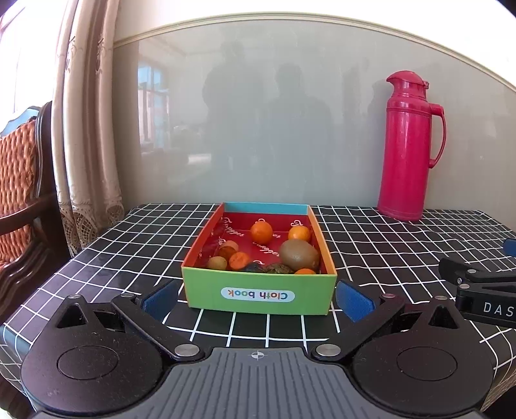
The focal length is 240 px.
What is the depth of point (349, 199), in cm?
64.5
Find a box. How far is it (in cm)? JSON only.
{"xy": [213, 290], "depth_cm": 24.6}
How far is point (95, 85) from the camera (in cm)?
48.6
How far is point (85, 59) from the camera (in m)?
0.432
